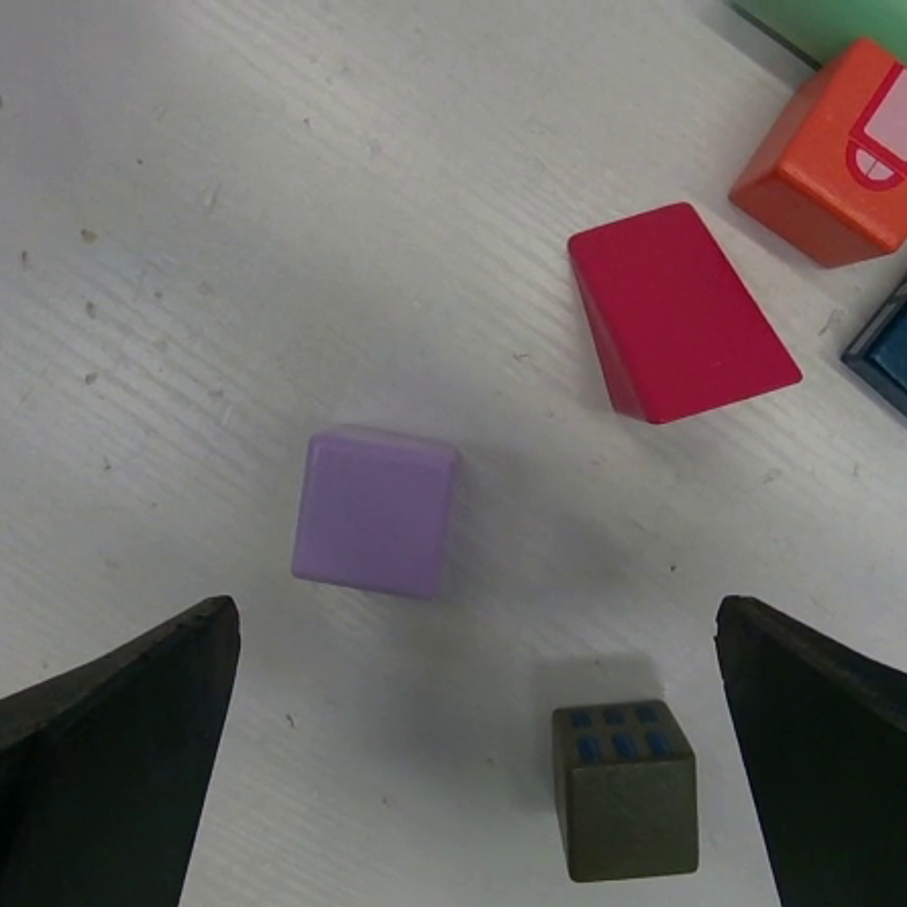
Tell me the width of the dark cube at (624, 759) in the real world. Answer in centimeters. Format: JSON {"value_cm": 2.9}
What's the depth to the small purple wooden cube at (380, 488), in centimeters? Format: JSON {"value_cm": 15.8}
